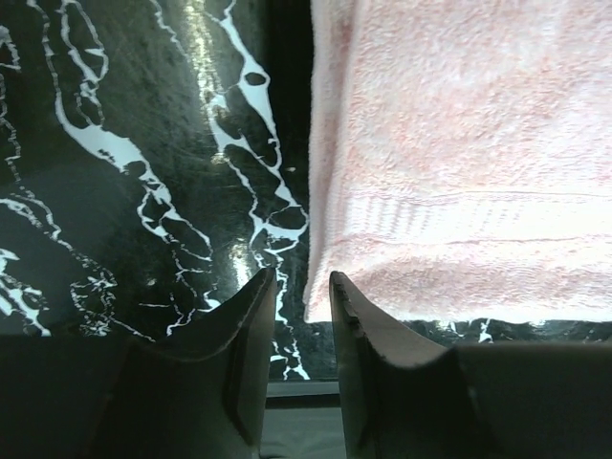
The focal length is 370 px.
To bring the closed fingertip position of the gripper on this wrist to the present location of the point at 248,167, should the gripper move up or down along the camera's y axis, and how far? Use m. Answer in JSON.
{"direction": "up", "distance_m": 0.046}

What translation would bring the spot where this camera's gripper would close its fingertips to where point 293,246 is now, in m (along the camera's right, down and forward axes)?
(-0.005, -0.013, 0.029)

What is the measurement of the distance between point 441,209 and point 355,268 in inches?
1.82

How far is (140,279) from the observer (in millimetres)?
191

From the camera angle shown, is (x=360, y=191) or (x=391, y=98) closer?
(x=391, y=98)

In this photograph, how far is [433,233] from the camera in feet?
0.550

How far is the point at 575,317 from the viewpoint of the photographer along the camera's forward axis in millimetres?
193

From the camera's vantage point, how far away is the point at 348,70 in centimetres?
12.3

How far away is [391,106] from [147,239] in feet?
0.402

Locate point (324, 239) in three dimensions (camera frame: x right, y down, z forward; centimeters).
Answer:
(0.7, 0.3, 16.3)

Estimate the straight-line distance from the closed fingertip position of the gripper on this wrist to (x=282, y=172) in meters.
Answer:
0.045

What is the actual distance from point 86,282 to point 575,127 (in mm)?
230

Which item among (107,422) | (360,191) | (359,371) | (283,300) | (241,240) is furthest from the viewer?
(283,300)

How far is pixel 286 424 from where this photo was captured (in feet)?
0.958

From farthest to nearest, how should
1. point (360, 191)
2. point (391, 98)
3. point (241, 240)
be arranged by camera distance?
point (241, 240) → point (360, 191) → point (391, 98)

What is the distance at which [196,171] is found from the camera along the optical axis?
152 millimetres

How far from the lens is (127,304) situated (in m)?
0.202

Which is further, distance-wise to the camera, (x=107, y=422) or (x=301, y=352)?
(x=301, y=352)

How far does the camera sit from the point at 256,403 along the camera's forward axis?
0.096 metres

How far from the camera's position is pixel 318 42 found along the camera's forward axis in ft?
0.390

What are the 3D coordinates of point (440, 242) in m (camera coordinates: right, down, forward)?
(0.061, 0.004, 0.172)

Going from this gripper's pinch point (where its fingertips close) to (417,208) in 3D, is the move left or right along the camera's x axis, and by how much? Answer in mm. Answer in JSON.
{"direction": "right", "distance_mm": 49}

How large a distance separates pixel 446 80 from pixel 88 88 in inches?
4.90

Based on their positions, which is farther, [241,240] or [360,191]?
[241,240]

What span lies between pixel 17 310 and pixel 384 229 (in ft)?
0.667

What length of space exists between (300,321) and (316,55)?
0.144 metres

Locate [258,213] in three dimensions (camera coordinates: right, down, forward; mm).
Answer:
(-22, -9, 166)
